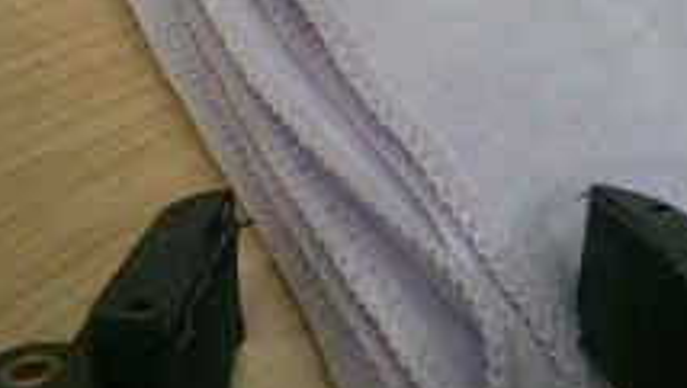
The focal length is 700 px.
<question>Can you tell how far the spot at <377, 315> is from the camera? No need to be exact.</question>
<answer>The depth of the spot at <377, 315> is 10 cm.</answer>
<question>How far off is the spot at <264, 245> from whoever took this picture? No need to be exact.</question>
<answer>Seen from the camera, the spot at <264, 245> lies at a depth of 12 cm.</answer>
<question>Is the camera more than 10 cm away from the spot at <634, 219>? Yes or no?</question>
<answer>no</answer>
